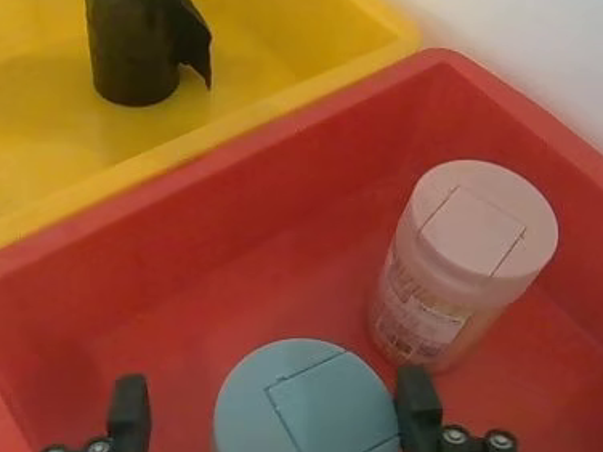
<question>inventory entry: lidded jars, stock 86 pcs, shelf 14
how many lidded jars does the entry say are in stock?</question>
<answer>86 pcs</answer>
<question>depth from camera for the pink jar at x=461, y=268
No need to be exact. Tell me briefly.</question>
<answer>Approximately 8 in.</answer>
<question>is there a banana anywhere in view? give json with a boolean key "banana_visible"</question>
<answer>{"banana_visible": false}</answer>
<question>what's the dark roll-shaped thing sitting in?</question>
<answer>the yellow bin</answer>
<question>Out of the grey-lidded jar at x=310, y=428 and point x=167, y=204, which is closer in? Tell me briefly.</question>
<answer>Going with the grey-lidded jar at x=310, y=428.</answer>
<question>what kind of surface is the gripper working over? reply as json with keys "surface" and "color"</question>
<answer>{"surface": "plastic bin", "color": "red"}</answer>
